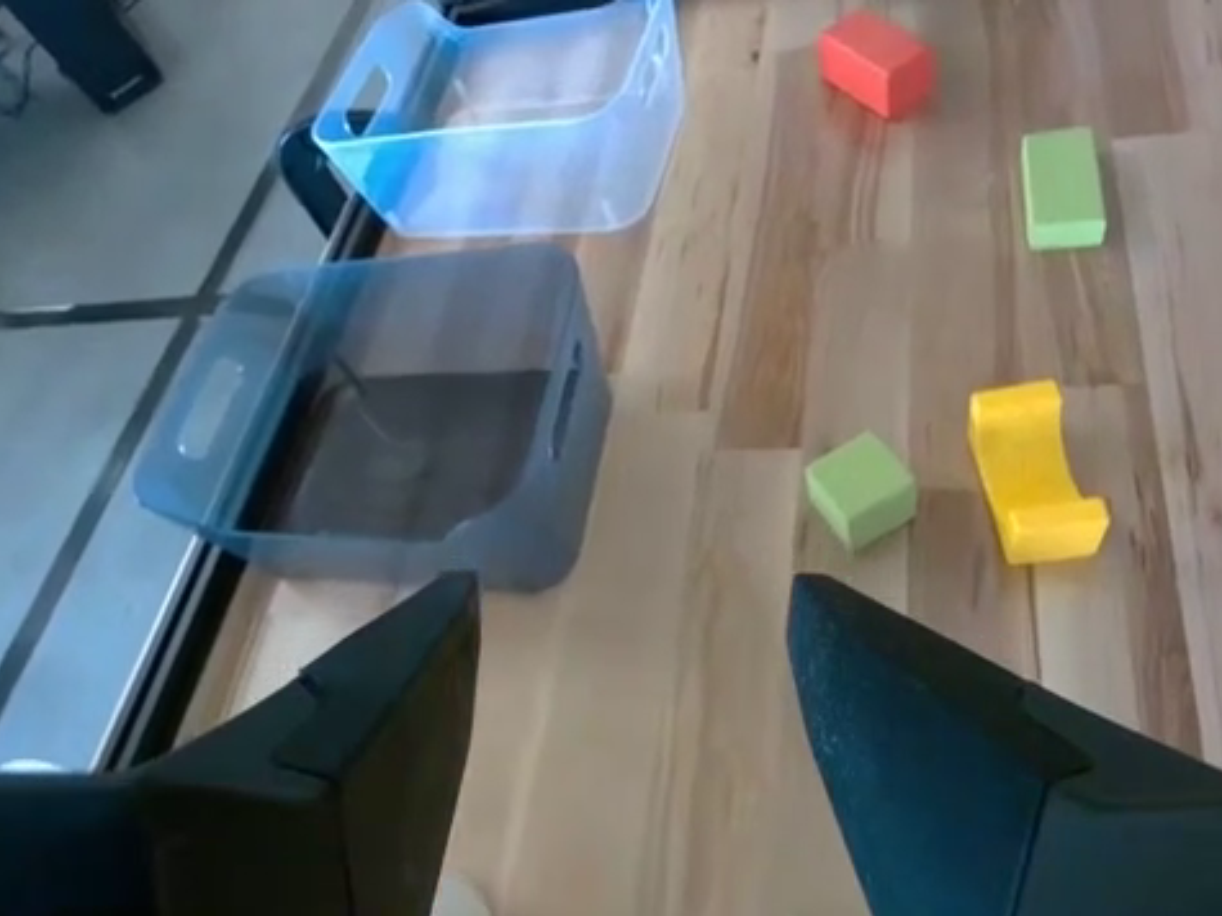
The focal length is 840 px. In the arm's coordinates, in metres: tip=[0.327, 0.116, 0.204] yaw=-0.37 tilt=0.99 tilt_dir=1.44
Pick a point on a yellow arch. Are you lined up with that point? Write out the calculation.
Yellow arch: pixel (1048, 518)
Spot straight below the gripper: (825, 875)
Gap right in the image: about 0.096 m
Gap up in the image: about 0.105 m
Image right, in the arm's axes = (cos(yaw), sin(yaw)) = (cos(-0.37), sin(-0.37)) = (0.932, -0.362)
Image up, in the arm's axes = (-sin(yaw), cos(yaw)) = (0.362, 0.932)
Move = gap right * image right + gap up * image up = 0.096 * (0.932, -0.362) + 0.105 * (0.362, 0.932) = (0.127, 0.063) m
Target = tip + move = (0.327, 0.116) + (0.127, 0.063) = (0.454, 0.179) m
Distance to move = sqrt(0.127^2 + 0.063^2) = 0.142 m
Lined up (within 0.02 m)? 0.142 >= 0.02, so no
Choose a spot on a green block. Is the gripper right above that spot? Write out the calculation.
Green block: pixel (1066, 214)
Spot straight below the gripper: (825, 875)
Gap right in the image: about 0.150 m
Gap up in the image: about 0.259 m
Image right, in the arm's axes = (cos(yaw), sin(yaw)) = (cos(-0.37), sin(-0.37)) = (0.932, -0.362)
Image up, in the arm's axes = (-sin(yaw), cos(yaw)) = (0.362, 0.932)
Move = gap right * image right + gap up * image up = 0.150 * (0.932, -0.362) + 0.259 * (0.362, 0.932) = (0.234, 0.187) m
Target = tip + move = (0.327, 0.116) + (0.234, 0.187) = (0.561, 0.303) m
Distance to move = sqrt(0.234^2 + 0.187^2) = 0.300 m
Lined up (within 0.02 m)? 0.300 >= 0.02, so no
